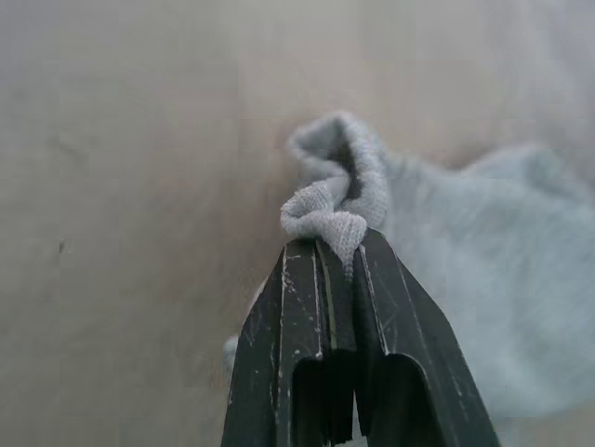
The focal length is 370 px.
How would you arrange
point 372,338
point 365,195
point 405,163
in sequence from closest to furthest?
point 372,338, point 365,195, point 405,163

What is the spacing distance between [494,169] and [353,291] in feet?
0.319

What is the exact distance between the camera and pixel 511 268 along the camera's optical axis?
0.416 feet

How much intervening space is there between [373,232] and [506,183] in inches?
3.24

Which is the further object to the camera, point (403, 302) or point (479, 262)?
point (479, 262)

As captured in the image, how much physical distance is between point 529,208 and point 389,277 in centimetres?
9.8

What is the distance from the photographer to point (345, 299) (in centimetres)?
6.7

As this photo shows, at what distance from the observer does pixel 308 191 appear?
88 mm

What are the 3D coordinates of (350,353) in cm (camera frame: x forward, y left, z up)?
(5.9, -0.9, -2.1)

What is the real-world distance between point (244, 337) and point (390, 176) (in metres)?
0.069

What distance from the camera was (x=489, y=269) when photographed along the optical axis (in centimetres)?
12.4

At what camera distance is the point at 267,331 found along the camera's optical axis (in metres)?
0.061

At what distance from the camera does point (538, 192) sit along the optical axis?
14.0 centimetres

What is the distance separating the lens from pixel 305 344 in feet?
0.189

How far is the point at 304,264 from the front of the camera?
0.071 meters

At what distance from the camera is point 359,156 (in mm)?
94

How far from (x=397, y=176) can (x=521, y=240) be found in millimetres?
57

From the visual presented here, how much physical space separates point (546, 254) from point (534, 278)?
11 mm

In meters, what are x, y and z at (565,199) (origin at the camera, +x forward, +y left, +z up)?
(0.141, -0.105, 0.009)

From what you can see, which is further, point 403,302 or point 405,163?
point 405,163

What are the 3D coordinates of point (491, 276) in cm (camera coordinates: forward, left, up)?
(12.3, -6.6, -1.8)

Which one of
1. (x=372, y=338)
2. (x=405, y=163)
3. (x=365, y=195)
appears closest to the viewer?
(x=372, y=338)

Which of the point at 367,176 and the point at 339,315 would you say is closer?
the point at 339,315
